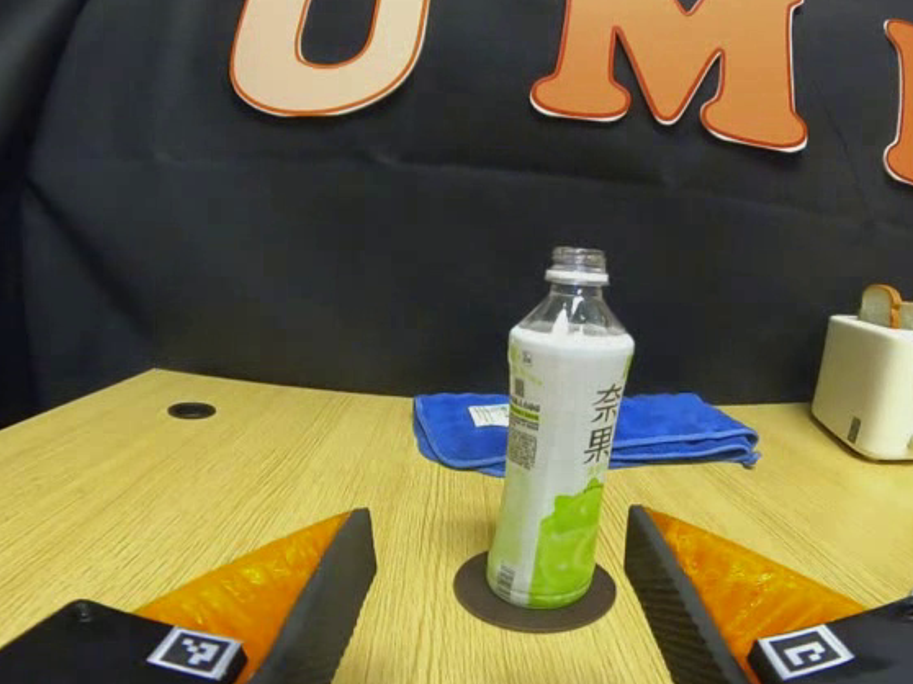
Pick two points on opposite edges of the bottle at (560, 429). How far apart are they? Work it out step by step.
True size ~ 4.9 cm
Edge pixels: (507, 424), (613, 434)
Apparent size = sqrt((613 - 507)**2 + (434 - 424)**2) = 106 px
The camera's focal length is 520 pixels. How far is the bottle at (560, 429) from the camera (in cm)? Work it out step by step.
Distance from the camera = focal length * true size / apparent size = 520 * 4.9 / 106 = 24.0 cm
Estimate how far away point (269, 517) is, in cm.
30.7
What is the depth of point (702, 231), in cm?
62.4
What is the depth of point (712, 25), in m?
0.585
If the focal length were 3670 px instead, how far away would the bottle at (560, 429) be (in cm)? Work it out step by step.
Distance from the camera = focal length * true size / apparent size = 3670 * 4.9 / 106 = 169.7 cm
